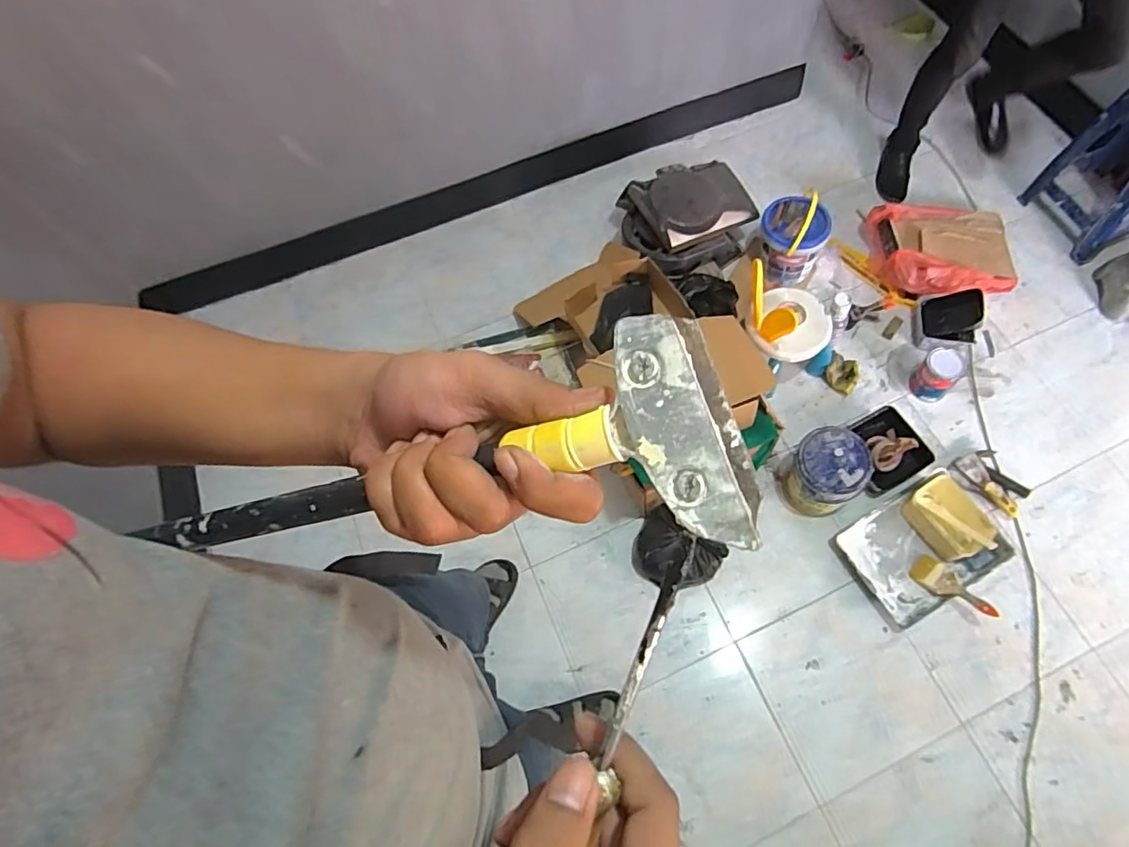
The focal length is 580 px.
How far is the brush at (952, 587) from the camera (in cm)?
147.7
